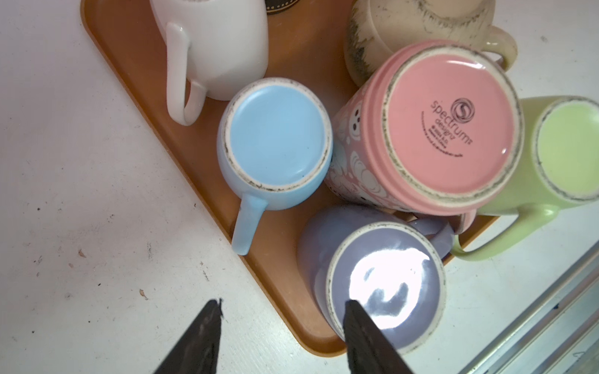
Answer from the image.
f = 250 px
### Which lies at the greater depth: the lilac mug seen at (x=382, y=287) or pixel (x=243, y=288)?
pixel (x=243, y=288)

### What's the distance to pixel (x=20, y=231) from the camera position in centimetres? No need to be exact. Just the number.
20

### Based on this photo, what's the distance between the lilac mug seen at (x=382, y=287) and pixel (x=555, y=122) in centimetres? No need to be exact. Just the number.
13

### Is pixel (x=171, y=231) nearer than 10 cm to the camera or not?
No.

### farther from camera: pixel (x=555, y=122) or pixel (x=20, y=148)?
pixel (x=20, y=148)

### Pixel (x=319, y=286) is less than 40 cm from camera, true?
Yes.

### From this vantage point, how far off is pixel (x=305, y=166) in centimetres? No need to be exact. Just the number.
13

